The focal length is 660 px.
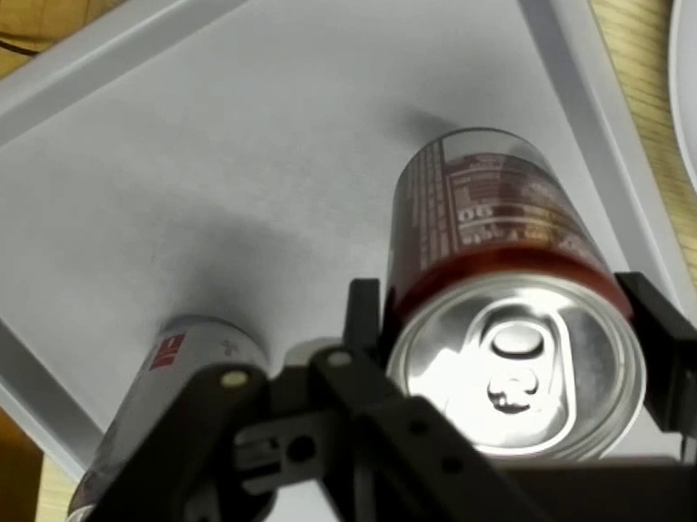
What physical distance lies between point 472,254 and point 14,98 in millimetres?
198

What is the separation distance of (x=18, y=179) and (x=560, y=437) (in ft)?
0.794

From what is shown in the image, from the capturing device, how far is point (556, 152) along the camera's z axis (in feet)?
0.865

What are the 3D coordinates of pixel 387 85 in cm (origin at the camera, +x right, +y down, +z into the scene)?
(1.5, -6.8, 25.6)

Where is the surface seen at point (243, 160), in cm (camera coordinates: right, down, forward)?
(-4.3, -4.2, 27.4)

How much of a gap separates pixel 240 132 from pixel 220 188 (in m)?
0.027

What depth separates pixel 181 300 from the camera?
12.08 inches

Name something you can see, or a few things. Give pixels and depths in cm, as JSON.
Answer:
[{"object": "tray", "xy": [195, 139], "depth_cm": 27.1}]

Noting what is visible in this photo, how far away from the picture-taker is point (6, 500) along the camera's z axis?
1.427 metres

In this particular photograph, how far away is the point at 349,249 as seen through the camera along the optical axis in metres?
0.290

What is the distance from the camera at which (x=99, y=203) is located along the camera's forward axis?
28.7 centimetres

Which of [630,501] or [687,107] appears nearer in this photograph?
[630,501]

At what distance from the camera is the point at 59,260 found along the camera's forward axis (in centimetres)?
30.0

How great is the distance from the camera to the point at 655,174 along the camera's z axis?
26.8cm

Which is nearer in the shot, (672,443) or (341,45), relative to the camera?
(341,45)

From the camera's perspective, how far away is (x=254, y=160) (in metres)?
0.273

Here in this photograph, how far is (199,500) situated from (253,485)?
0.020 m

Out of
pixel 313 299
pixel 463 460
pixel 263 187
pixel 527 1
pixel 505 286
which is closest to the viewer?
pixel 463 460
